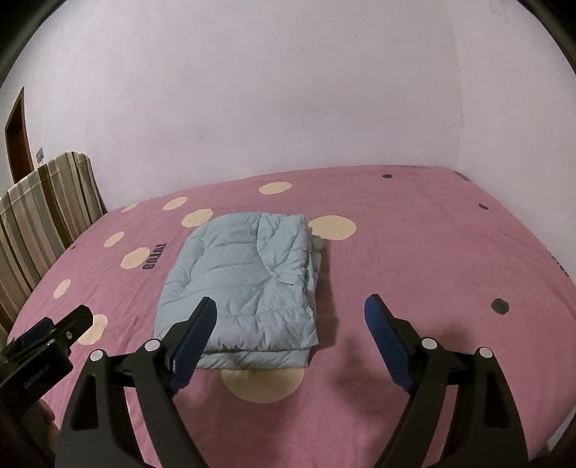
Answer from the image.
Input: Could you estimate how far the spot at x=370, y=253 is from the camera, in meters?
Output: About 0.400 meters
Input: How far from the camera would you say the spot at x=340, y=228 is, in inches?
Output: About 18.9 inches
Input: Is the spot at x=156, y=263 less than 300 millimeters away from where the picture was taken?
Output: No
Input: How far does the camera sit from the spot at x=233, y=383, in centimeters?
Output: About 22.7 centimeters
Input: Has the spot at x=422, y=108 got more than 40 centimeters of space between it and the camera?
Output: Yes
